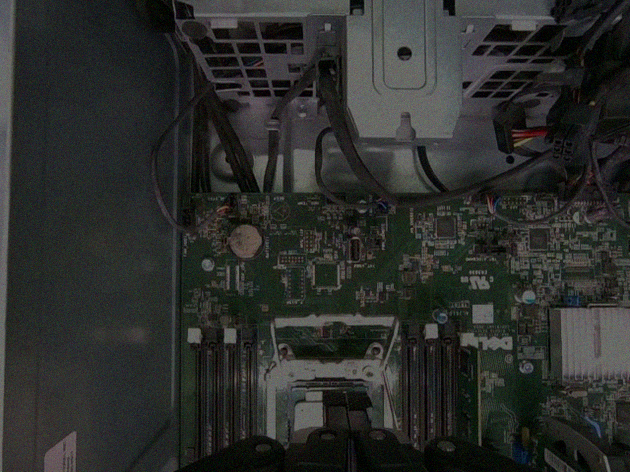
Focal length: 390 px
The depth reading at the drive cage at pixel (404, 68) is 6.3 inches.
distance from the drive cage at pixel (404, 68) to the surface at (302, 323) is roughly 5.9 inches
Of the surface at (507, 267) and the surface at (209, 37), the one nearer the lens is the surface at (209, 37).
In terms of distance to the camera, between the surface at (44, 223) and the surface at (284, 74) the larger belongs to the surface at (284, 74).
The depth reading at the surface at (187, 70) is 9.4 inches.
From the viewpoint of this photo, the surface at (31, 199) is 4.3 inches away.
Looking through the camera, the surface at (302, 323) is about 9.3 inches away.
